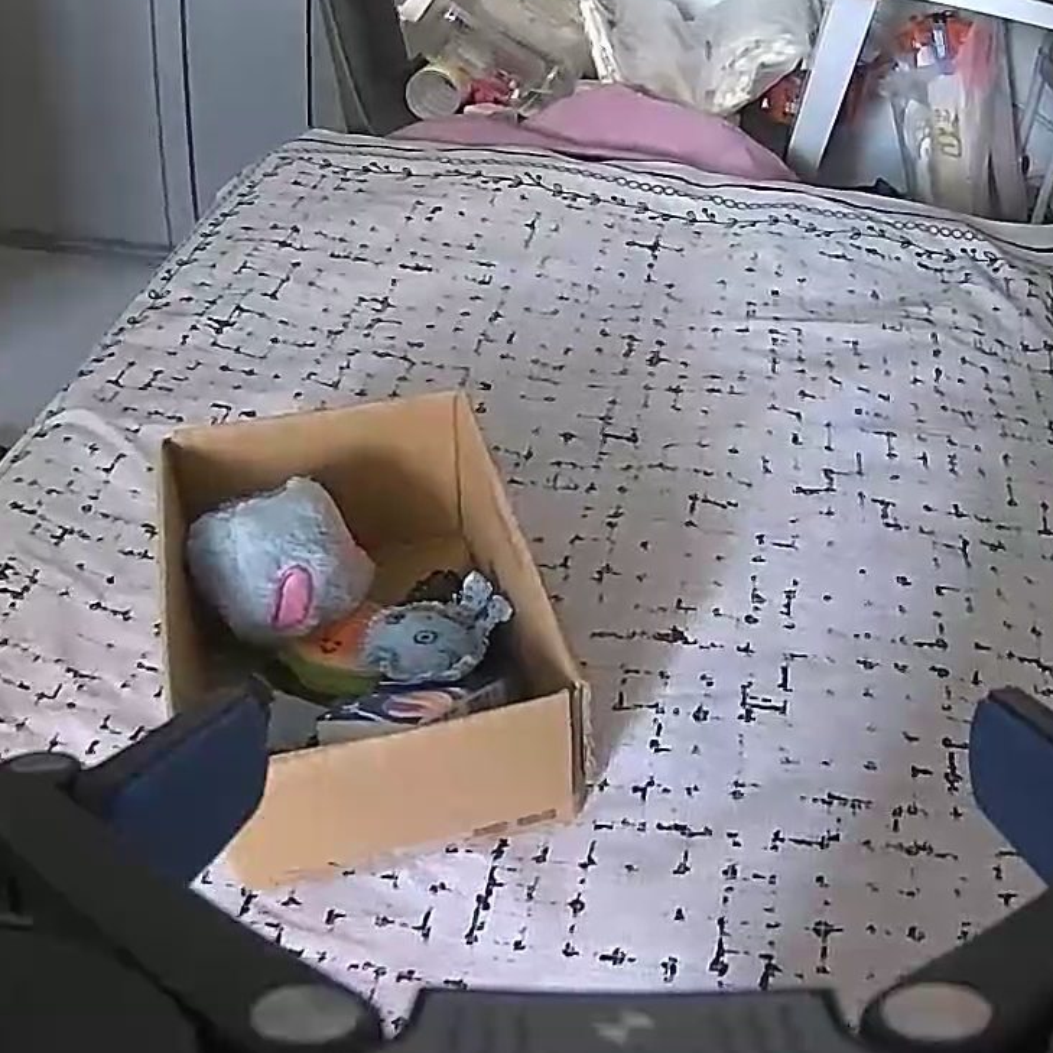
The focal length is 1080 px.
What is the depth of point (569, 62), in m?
1.12
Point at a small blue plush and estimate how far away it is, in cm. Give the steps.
Position in the image: (276, 564)
Edge pixels: (245, 497), (311, 630)
Size in the image = sqrt((311 - 245)^2 + (630 - 497)^2) = 148 px
Actual size ≈ 6.7 cm
Distance from the camera = focal length * actual size / size in the image = 1080 * 6.7 / 148 = 48.9 cm
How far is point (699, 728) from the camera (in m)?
0.49
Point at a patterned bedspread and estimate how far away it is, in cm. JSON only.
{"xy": [838, 465], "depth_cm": 64.7}
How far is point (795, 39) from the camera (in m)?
1.07
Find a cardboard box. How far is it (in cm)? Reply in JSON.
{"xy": [413, 478], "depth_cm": 55.0}
